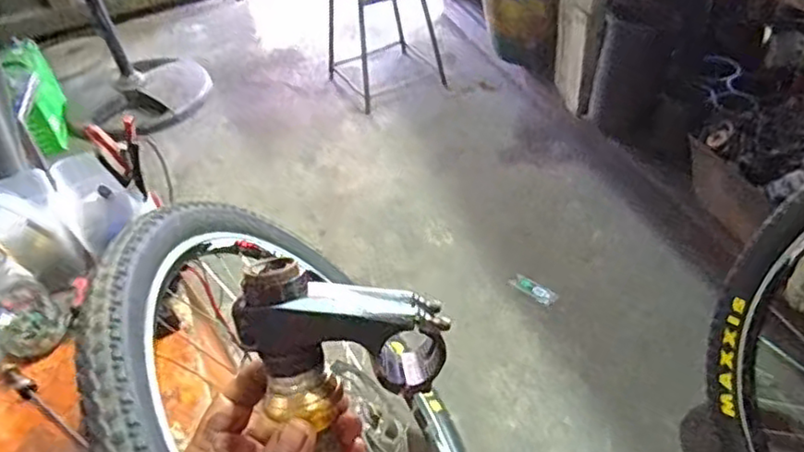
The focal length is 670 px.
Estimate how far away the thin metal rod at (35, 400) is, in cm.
64.4
